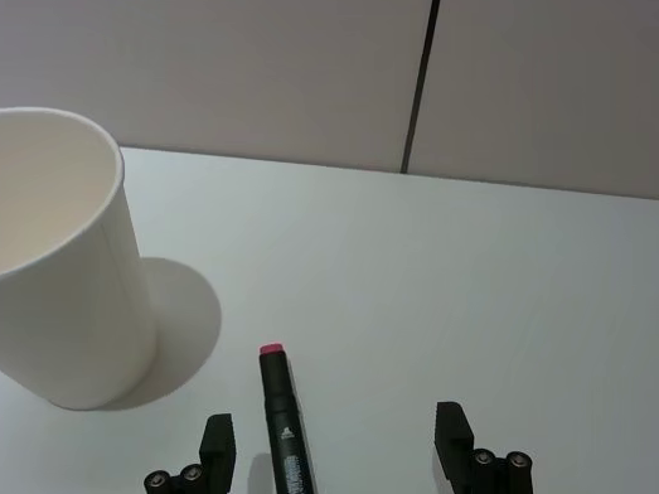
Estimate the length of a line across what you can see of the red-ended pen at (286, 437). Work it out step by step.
Physical size ≈ 1.5 cm
Edge pixels: (270, 440), (304, 435)
Size in pixels = √((304 − 270)² + (440 − 435)²) = 34 px
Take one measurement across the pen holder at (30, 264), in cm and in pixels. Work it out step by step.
Physical size ≈ 12.5 cm
Edge pixels: (39, 109), (39, 395)
Size in pixels = 395 − 109 = 286 px
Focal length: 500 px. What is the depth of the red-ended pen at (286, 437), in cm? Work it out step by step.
Depth = focal length × physical size / size in pixels = 500 × 1.5 / 34 = 22.1 cm
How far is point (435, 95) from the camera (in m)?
0.30
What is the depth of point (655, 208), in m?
0.34
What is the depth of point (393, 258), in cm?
31.2
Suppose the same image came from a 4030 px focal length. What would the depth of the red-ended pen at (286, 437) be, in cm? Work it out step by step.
Depth = focal length × physical size / size in pixels = 4030 × 1.5 / 34 = 177.8 cm
